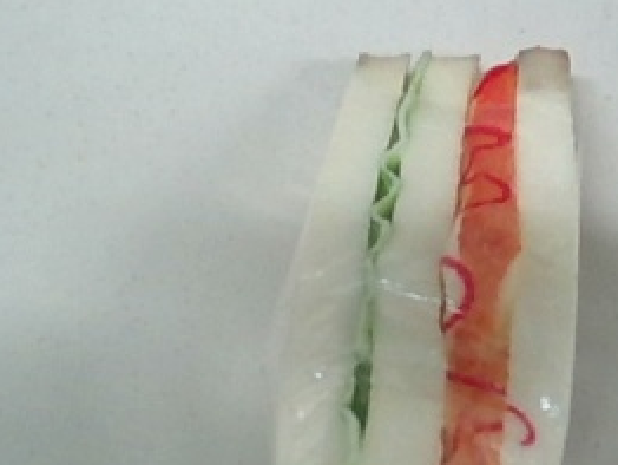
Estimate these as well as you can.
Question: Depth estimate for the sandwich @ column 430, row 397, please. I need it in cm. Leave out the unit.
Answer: 13

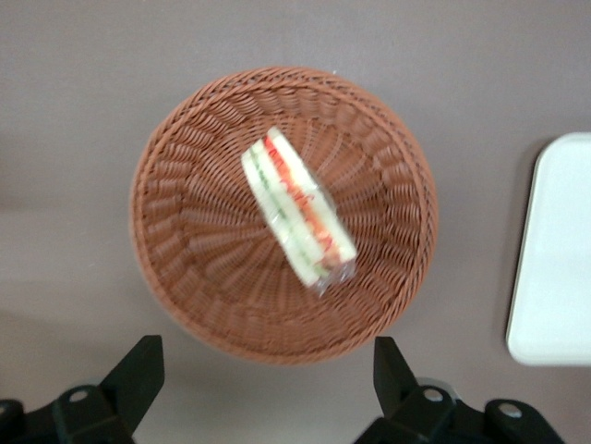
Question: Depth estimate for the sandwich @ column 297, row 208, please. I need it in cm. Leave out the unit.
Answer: 29

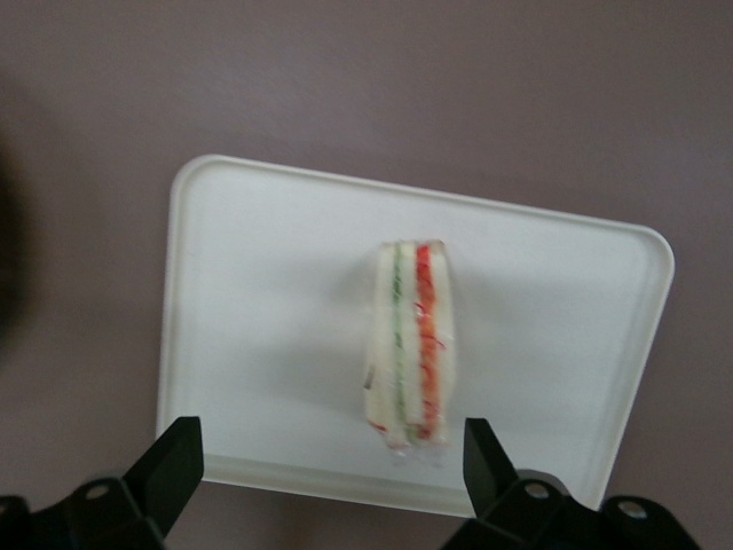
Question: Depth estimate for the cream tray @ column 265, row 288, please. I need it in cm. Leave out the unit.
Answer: 35

